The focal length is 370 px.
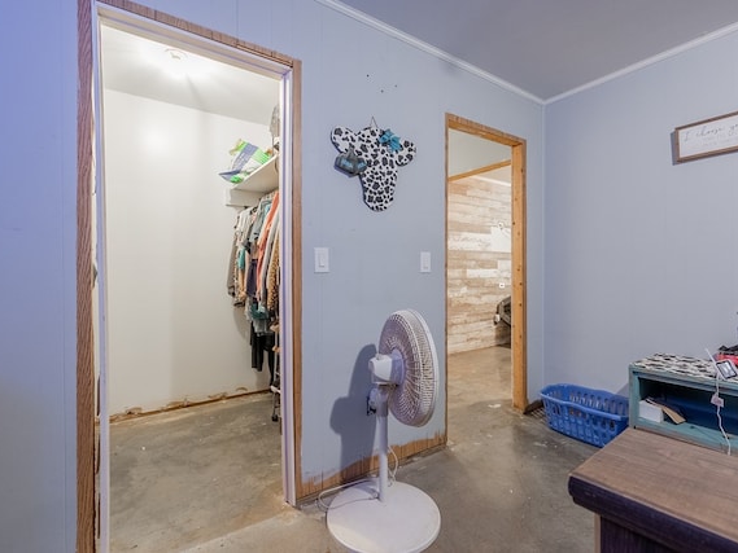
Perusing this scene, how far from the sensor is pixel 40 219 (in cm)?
123

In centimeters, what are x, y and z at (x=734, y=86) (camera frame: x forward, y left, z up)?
(189, -190, 99)

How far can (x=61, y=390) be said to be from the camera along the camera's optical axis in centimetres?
125

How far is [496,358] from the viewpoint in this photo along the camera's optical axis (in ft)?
14.6

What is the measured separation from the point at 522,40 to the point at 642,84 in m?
0.87

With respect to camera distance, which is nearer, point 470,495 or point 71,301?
point 71,301

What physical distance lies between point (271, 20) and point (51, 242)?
1232 mm

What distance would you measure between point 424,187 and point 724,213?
1.59 metres

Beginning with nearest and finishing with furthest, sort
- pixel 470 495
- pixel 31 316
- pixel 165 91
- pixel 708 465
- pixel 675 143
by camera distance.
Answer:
1. pixel 708 465
2. pixel 31 316
3. pixel 470 495
4. pixel 675 143
5. pixel 165 91

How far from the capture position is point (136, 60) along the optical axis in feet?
7.46

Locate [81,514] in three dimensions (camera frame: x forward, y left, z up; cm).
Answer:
(127, 97, -80)

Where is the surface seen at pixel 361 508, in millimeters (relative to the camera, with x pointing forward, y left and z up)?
(1568, 31, -980)

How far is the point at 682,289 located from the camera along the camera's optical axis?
2087 millimetres

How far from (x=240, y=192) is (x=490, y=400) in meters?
2.68

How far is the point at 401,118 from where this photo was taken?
201 cm

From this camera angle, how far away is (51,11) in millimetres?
1231

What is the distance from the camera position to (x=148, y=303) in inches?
111

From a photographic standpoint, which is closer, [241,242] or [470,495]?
[470,495]

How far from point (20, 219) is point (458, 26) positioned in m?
2.05

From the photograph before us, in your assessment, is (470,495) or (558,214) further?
(558,214)

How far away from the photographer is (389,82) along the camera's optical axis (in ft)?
6.43

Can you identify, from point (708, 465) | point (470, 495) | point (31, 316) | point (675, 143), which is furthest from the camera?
point (675, 143)

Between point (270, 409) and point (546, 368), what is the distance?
212 cm
